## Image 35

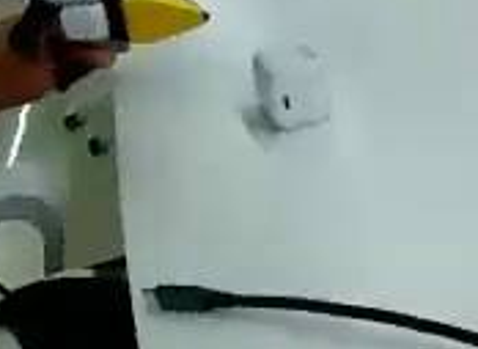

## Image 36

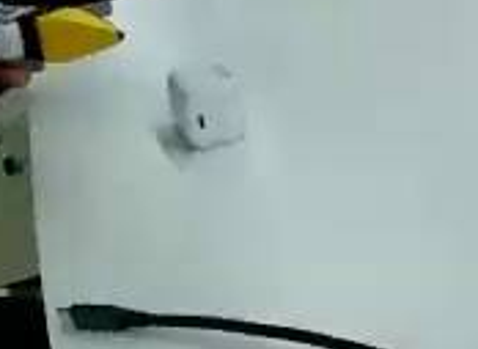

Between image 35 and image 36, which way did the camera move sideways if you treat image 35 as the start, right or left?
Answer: right
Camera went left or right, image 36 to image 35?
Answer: left
